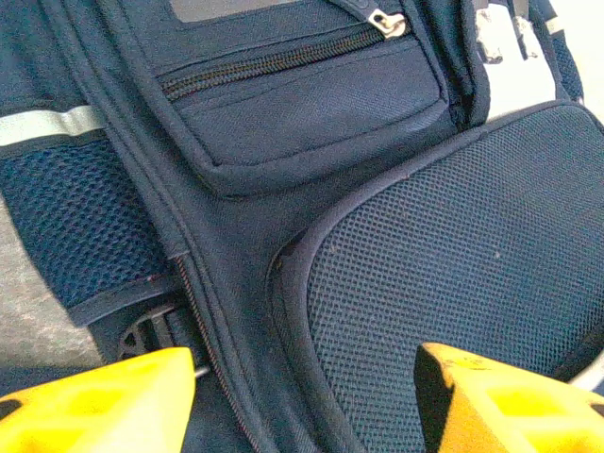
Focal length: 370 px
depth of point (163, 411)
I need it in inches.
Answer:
That's 3.1 inches.
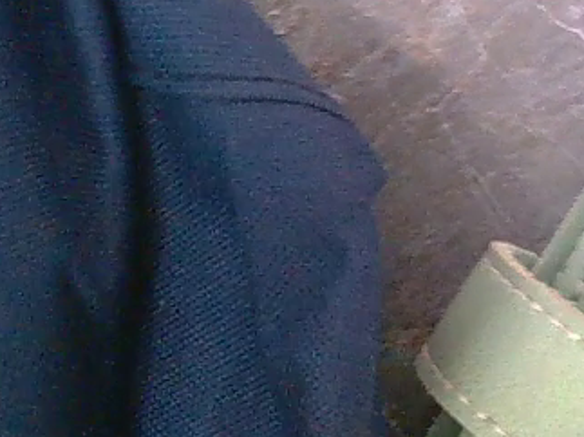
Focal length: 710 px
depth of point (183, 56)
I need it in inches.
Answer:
That's 4.6 inches.
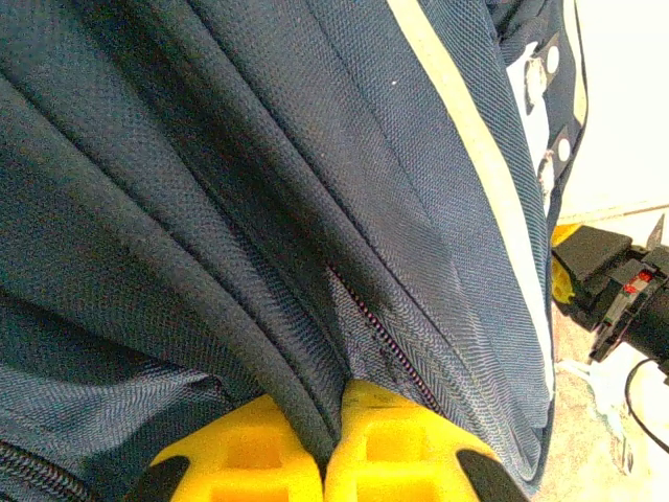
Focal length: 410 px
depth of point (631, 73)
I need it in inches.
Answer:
That's 18.0 inches.
